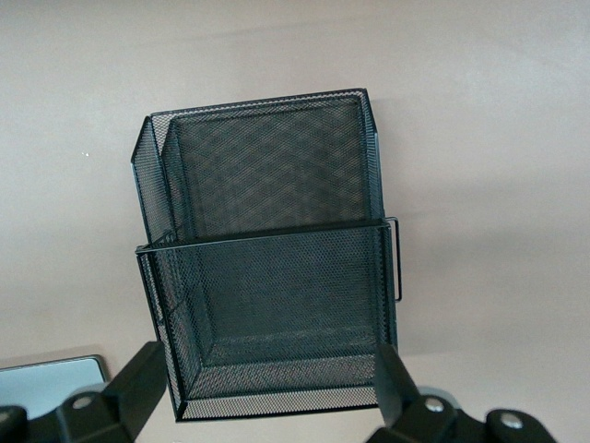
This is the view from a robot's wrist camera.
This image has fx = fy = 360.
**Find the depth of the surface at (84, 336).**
Roughly 54.2 cm from the viewpoint.

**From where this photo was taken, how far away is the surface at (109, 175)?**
Somewhere near 48.5 cm.

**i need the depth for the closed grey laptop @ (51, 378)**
I'd estimate 55.5 cm.

